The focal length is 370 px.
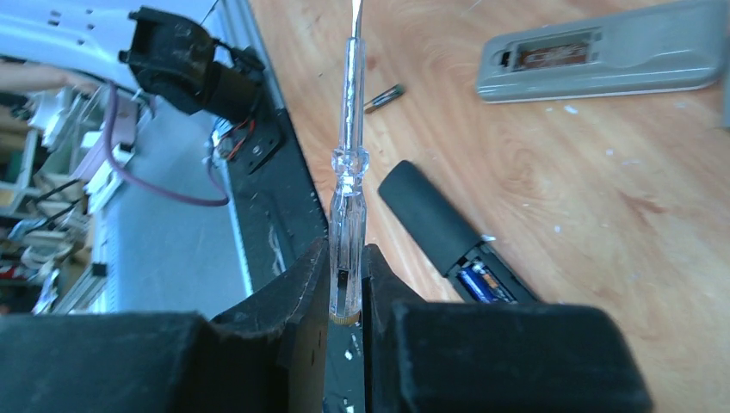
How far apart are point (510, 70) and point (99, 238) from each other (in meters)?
0.840

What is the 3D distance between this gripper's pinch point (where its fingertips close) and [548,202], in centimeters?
15.3

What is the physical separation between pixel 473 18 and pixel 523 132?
0.117 meters

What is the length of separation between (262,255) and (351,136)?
0.998ft

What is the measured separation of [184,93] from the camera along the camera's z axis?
1.284 ft

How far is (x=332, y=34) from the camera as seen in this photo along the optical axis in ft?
1.382

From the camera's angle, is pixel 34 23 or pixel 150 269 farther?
pixel 150 269

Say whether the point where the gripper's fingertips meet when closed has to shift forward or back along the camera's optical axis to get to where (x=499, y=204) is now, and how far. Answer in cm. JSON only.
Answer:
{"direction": "forward", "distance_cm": 10.5}

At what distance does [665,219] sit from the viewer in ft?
0.643

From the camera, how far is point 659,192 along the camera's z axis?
0.200 metres

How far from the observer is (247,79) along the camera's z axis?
0.460m

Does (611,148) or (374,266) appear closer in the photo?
(374,266)

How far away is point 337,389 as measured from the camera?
303 mm

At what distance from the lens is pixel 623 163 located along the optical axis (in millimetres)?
214

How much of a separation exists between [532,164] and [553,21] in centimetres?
10.7

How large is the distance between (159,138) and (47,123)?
776 millimetres

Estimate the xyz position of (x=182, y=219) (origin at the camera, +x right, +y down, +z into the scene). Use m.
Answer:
(-0.265, 0.023, 0.543)

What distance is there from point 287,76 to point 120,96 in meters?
0.552

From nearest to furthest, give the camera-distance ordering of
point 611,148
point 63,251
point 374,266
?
point 374,266 → point 611,148 → point 63,251

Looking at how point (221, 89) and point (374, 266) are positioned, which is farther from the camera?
point (221, 89)

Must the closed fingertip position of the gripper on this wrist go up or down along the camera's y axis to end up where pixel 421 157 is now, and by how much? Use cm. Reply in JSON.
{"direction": "up", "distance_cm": 5.6}

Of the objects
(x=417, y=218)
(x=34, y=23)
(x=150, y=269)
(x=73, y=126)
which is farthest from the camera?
(x=73, y=126)

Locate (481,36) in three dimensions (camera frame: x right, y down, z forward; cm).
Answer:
(9.7, -13.5, 29.5)

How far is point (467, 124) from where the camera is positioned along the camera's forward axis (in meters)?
0.285

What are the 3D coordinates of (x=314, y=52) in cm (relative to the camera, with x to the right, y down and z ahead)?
(-5.5, -18.1, 43.6)

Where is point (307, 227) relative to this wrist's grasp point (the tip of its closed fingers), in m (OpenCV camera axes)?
(-0.048, 0.005, 0.223)

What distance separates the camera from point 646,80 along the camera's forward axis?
0.202 m
